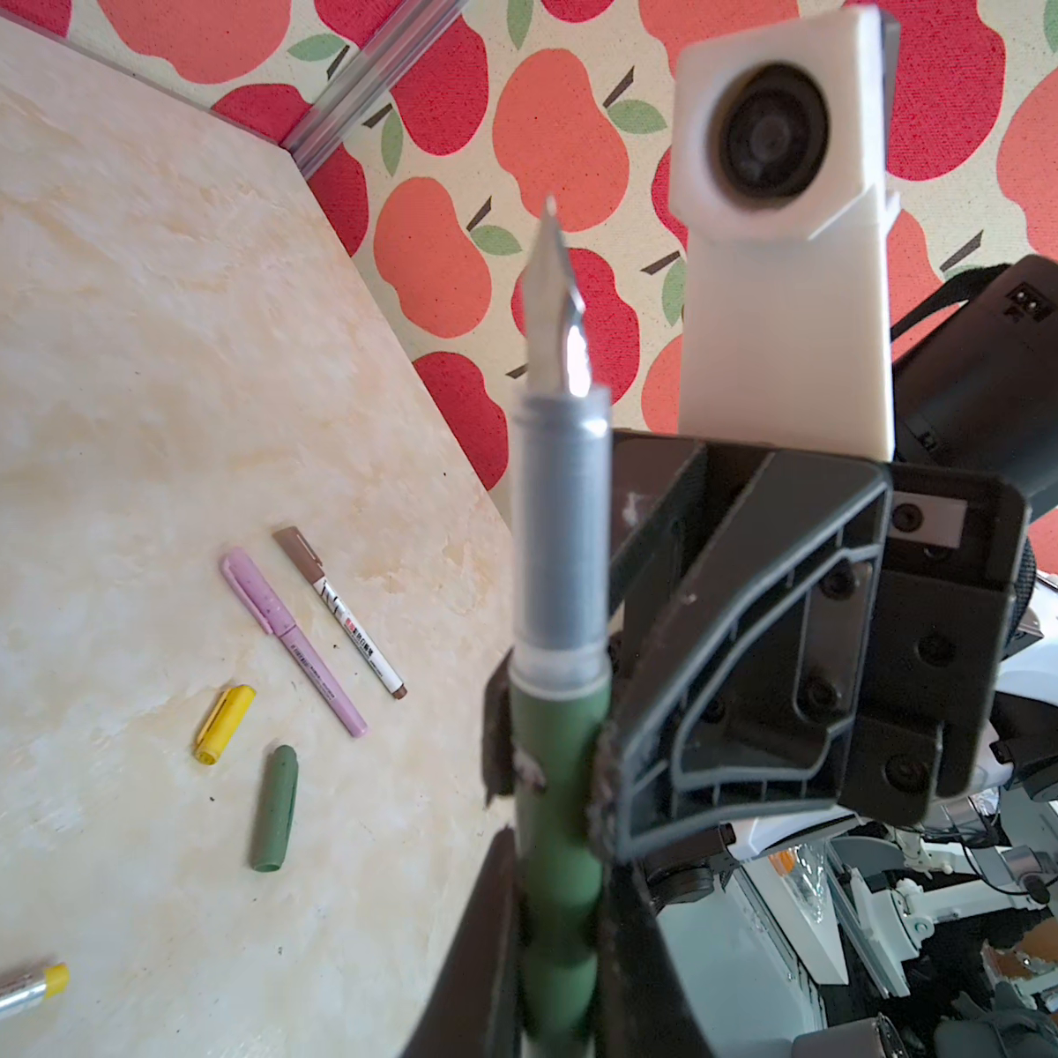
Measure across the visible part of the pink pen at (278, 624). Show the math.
Real size ~ 13.6 cm
Opposite edges: (227, 553), (359, 736)
Size in the image = sqrt((359 - 227)**2 + (736 - 553)**2) = 226 px
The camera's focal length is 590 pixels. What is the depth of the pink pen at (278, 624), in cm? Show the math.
Depth = focal length * real size / size in the image = 590 * 13.6 / 226 = 35.5 cm
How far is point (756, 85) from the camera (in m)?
0.106
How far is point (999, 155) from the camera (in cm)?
57.4
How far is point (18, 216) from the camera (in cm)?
36.0
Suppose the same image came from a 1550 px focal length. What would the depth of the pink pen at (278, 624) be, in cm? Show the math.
Depth = focal length * real size / size in the image = 1550 * 13.6 / 226 = 93.3 cm
